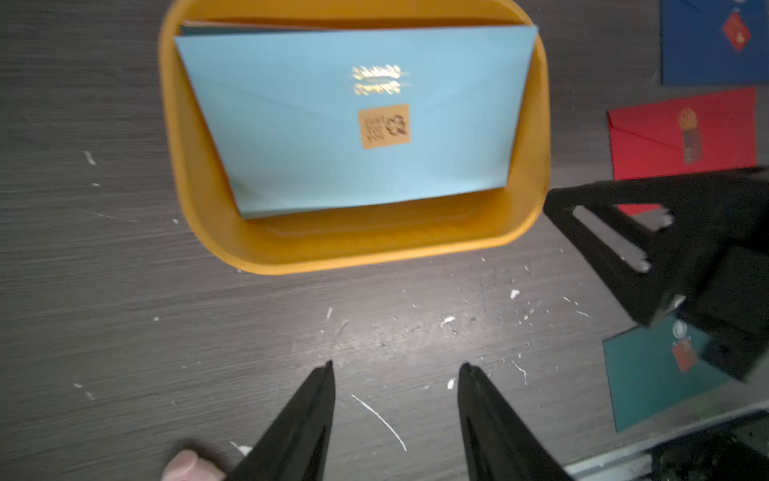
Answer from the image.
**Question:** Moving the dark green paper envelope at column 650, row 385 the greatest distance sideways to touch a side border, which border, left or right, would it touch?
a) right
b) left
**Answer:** b

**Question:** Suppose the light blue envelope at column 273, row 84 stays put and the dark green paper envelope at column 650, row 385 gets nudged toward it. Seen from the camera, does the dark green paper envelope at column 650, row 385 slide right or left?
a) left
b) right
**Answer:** a

